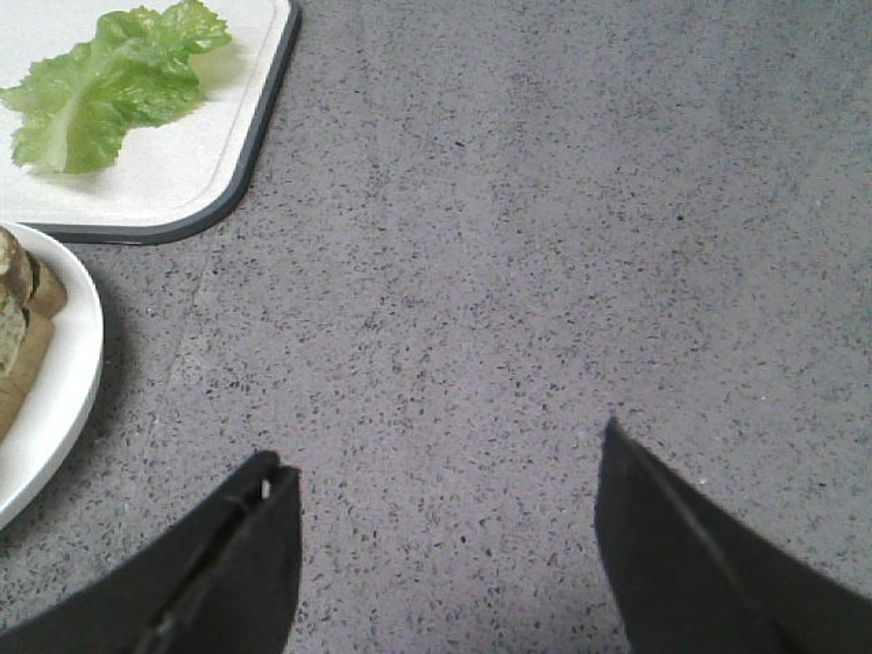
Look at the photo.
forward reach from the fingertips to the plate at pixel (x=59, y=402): 14.5 centimeters
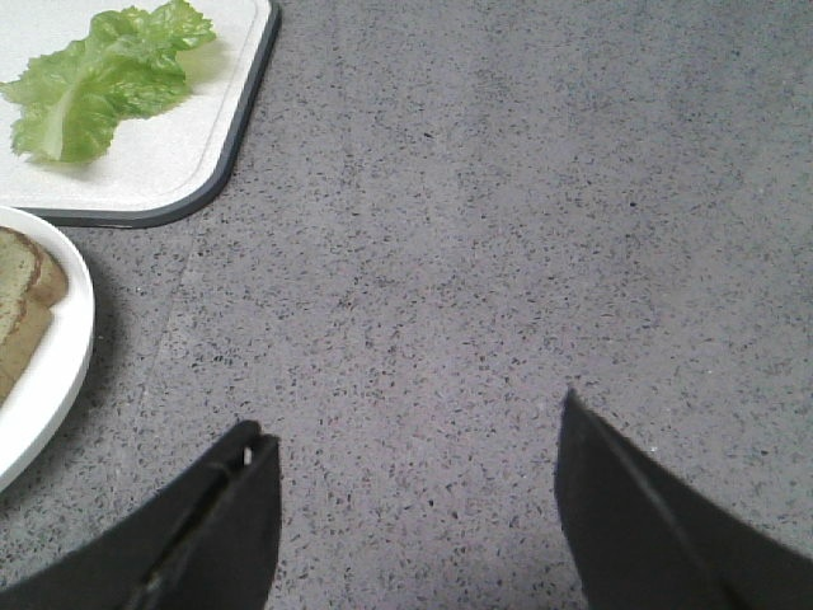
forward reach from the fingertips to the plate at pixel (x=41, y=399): 13.5 centimeters
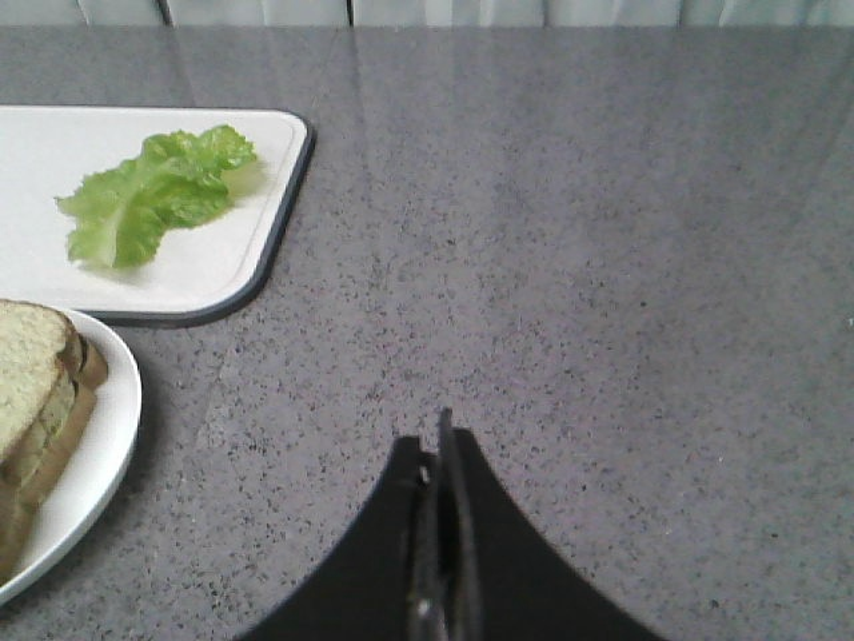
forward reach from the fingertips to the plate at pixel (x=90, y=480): 15.6 centimeters
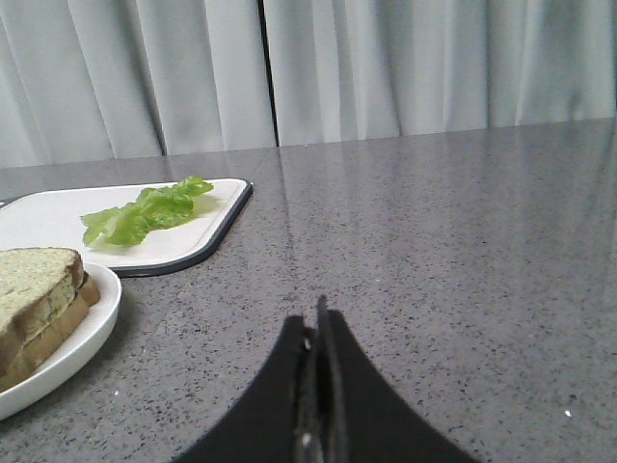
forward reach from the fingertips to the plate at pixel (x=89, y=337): 13.4 centimeters
